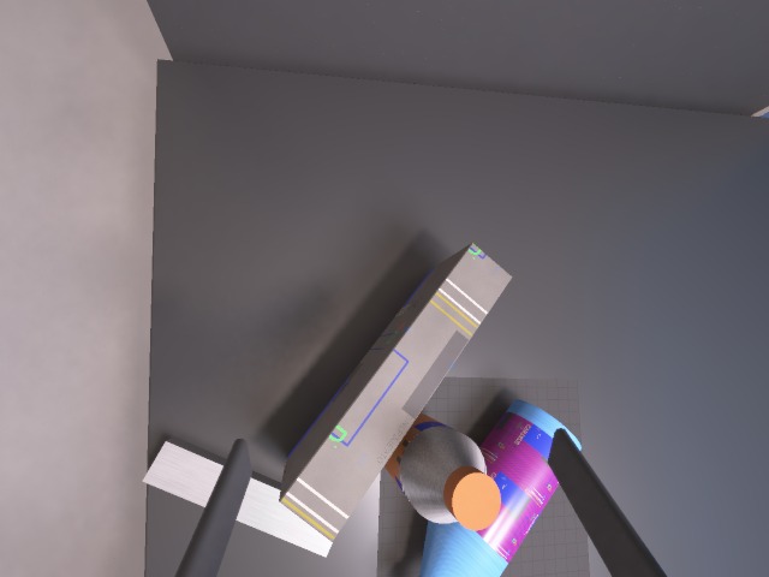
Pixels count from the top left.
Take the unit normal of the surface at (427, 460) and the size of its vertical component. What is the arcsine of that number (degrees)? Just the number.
30
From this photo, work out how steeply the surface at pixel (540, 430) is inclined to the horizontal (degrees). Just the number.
35
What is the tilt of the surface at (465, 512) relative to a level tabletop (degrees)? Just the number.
0
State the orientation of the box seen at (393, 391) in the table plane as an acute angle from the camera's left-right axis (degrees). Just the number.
52
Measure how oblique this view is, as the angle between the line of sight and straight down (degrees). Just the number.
16
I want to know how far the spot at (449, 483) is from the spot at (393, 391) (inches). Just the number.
3
